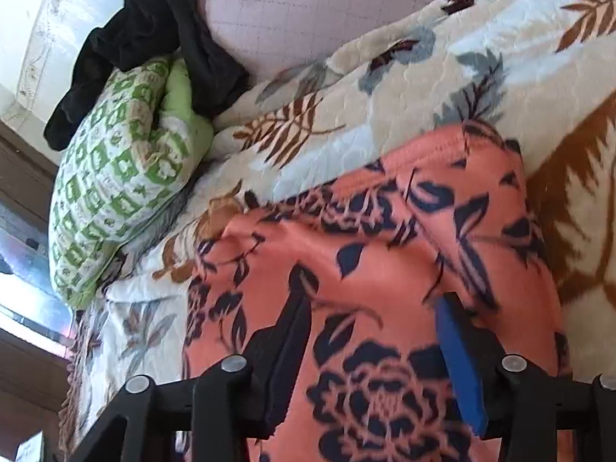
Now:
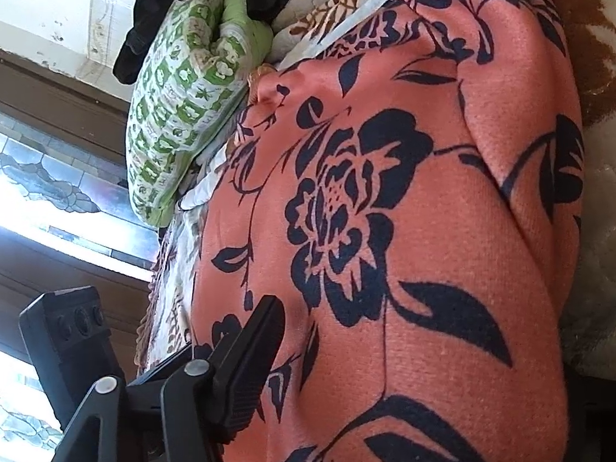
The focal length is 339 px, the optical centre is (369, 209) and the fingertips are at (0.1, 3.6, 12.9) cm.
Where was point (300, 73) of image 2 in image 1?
[283, 229]
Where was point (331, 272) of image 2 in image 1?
[402, 459]
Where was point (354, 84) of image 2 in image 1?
[355, 272]
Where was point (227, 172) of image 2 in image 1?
[206, 322]
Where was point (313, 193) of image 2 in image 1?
[343, 387]
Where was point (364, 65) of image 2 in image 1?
[369, 258]
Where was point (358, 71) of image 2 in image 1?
[361, 260]
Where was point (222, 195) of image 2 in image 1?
[208, 346]
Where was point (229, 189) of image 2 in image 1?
[218, 346]
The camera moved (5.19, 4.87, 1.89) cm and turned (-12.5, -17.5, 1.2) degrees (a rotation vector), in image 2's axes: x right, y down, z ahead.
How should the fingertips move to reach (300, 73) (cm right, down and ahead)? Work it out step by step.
Same point in image 1: (283, 229)
Lens distortion: small
Without the rotation = (283, 229) rotated by (12.5, 17.5, -1.2) degrees = (388, 155)
Shift in x = 388 - 300 = 88 px
Pixels from centre = 388 - 369 = 19 px
Depth = (focal length × move right - pixels from centre × move ahead) / shift = (339 × 5.19 - 19 × 1.89) / 88 = (1759.41 - 35.91) / 88 = 1723.5 / 88 = 19.6 cm
Right of the camera ≈ -4.3 cm
Down from the camera ≈ -8.4 cm
From the fingertips = (right, down, depth) - fingertips = (-4.3, -8.4, 19.6) - (0.1, 3.6, 12.9) = (-4.4, -12.0, 6.7) cm
Between the fingers? no
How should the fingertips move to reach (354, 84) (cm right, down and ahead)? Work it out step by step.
Same point in image 1: (355, 272)
Lens distortion: small
Without the rotation = (355, 272) rotated by (12.5, 17.5, -1.2) degrees = (461, 197)
Shift in y = 197 - 84 = 113 px
Pixels from centre = 197 - 209 = -12 px
Depth = (focal length × move down - pixels from centre × move ahead) / shift = (339 × 4.87 - (-12) × 1.89) / 113 = (1650.93 - (-22.68)) / 113 = 1673.61 / 113 = 14.8 cm
Right of the camera ≈ -0.7 cm
Down from the camera ≈ -5.8 cm
From the fingertips = (right, down, depth) - fingertips = (-0.7, -5.8, 14.8) - (0.1, 3.6, 12.9) = (-0.8, -9.4, 1.9) cm
Between the fingers? no
